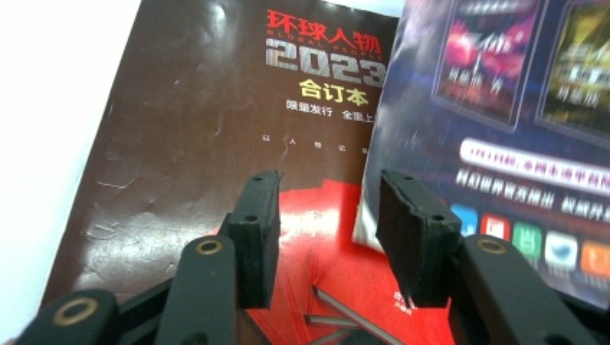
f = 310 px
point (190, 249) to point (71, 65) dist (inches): 5.2
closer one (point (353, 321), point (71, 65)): point (353, 321)
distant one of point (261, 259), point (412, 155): point (412, 155)
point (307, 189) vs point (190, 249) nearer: point (190, 249)
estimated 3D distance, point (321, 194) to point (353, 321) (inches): 2.1
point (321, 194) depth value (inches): 5.5
